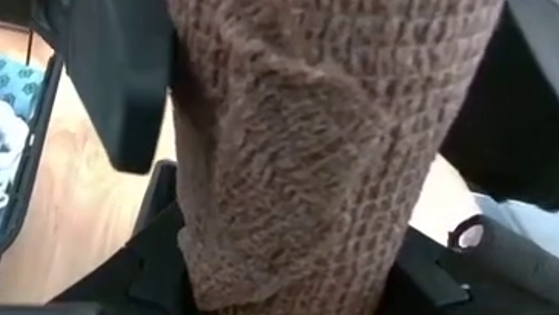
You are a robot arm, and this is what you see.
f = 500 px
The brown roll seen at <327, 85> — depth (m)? 0.054 metres
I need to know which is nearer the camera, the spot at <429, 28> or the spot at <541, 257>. The spot at <429, 28>
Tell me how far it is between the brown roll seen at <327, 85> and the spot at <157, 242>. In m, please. 0.038 metres
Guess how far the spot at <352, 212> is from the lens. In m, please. 0.064 metres
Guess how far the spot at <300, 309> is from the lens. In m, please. 0.071 metres
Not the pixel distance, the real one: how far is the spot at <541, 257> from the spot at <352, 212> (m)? 0.389 metres
